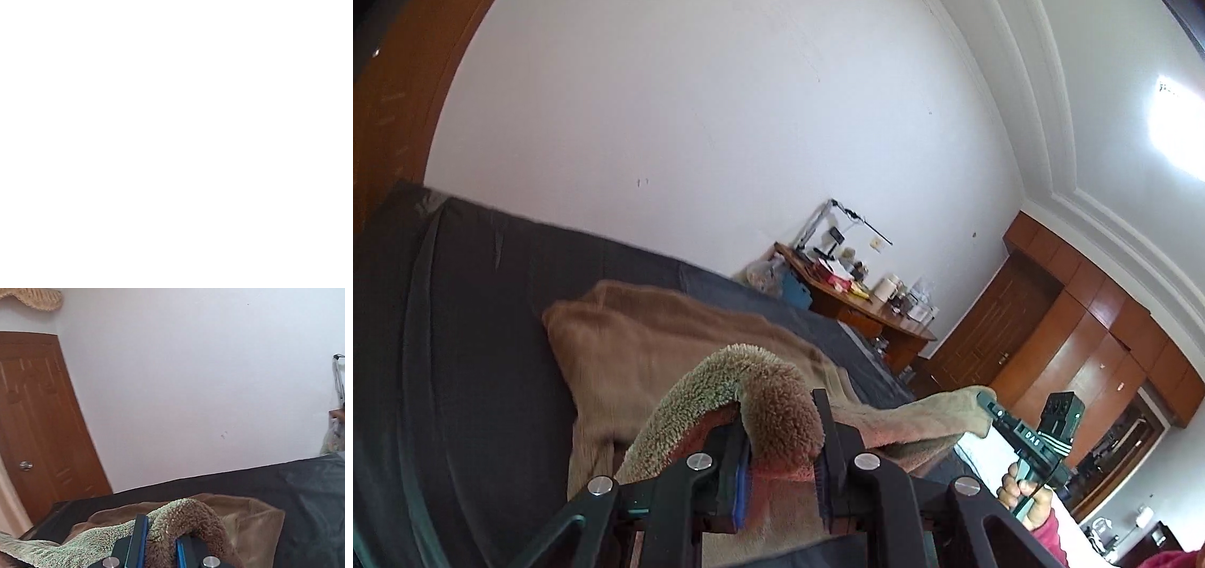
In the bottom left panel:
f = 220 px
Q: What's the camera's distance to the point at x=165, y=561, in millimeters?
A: about 84 mm
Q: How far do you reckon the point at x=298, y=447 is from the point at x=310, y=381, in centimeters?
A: about 53.4 cm
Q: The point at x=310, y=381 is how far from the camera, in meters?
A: about 1.421 m
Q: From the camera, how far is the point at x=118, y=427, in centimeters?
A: about 197.9 cm
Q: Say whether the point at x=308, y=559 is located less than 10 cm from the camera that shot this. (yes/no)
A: no
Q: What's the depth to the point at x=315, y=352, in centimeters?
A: about 135.1 cm
